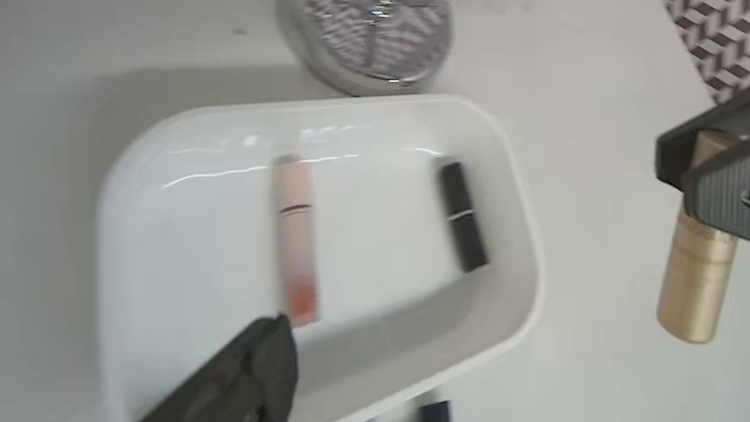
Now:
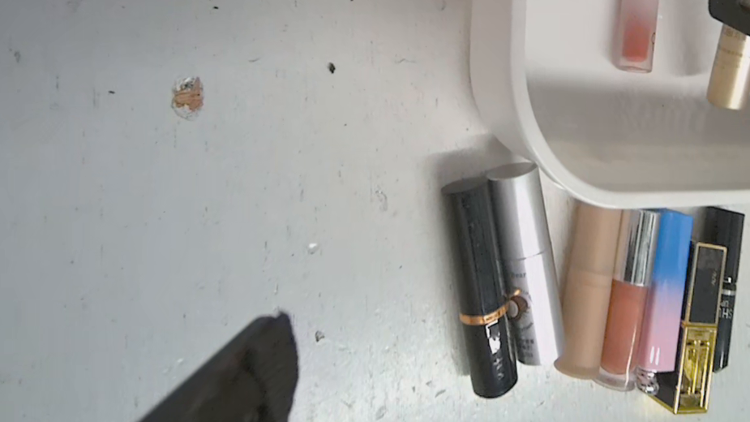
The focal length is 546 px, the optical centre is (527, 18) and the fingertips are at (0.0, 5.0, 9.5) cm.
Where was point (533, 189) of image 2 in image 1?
out of view
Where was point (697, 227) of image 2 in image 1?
out of view
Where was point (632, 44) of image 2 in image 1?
[301, 302]
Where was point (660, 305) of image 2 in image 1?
out of view
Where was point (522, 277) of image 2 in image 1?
out of view
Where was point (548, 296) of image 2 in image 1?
out of view
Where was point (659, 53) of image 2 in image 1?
[325, 300]
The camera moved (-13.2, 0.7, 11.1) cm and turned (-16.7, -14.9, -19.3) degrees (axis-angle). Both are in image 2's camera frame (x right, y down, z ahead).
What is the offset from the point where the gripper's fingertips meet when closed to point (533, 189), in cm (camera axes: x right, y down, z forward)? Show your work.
Same point in image 1: out of view, so can't triangulate
Depth ≈ 23.8 cm
Right of the camera ≈ 0.2 cm
Down from the camera ≈ 7.0 cm
From the fingertips = (right, down, depth) - fingertips = (0.2, 7.0, 23.8) - (0.0, 5.0, 9.5) = (0.2, 2.0, 14.3) cm
Between the fingers? no
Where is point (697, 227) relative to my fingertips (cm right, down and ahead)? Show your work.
Same point in image 1: out of view, so can't triangulate
Depth ≈ 31.0 cm
Right of the camera ≈ 9.5 cm
Down from the camera ≈ 11.0 cm
From the fingertips = (right, down, depth) - fingertips = (9.5, 11.0, 31.0) - (0.0, 5.0, 9.5) = (9.5, 6.0, 21.5) cm
Between the fingers? no
